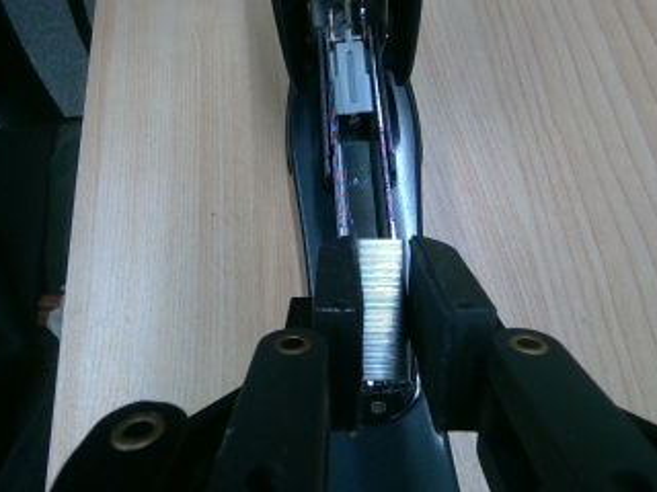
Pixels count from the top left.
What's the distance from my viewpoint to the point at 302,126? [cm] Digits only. 17.0
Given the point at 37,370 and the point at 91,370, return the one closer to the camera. point at 91,370
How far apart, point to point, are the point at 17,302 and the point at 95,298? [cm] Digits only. 9.7
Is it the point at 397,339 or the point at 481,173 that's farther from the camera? point at 481,173
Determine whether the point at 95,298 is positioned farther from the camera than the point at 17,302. no
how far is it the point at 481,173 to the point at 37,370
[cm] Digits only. 23.6
